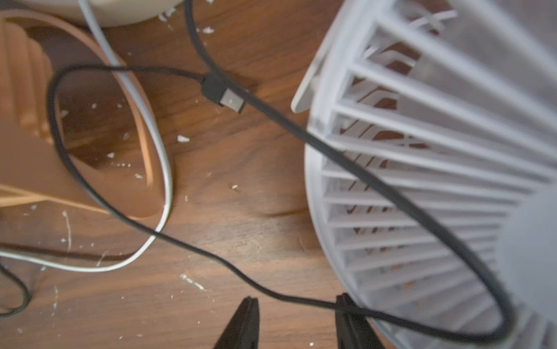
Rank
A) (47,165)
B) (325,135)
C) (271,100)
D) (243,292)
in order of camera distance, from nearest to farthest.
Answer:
1. (325,135)
2. (47,165)
3. (271,100)
4. (243,292)

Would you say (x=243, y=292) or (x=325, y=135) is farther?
(x=243, y=292)

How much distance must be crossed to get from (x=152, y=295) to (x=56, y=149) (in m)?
0.114

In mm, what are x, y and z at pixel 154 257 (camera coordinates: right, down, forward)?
(-85, 53, 156)

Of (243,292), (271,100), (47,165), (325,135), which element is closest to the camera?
(325,135)

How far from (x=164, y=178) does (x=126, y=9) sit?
8.1 cm

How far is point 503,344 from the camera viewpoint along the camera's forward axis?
107mm

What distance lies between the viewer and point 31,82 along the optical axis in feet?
0.309

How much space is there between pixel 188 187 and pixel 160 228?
0.033 meters

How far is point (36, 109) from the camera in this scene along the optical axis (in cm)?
9.3

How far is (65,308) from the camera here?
0.174m

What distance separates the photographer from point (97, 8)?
0.370 feet

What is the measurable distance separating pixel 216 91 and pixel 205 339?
159 millimetres

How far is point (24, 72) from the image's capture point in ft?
0.304

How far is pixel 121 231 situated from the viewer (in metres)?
0.156

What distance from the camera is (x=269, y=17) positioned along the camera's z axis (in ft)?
0.399

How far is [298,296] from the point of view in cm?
14.6

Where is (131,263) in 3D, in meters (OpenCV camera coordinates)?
(-0.103, 0.058, 0.159)

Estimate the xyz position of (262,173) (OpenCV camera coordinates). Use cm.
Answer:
(-0.9, -0.1, 13.7)

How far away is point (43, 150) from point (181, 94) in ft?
0.223

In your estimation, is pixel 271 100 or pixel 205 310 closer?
pixel 271 100

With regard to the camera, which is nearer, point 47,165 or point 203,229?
point 47,165
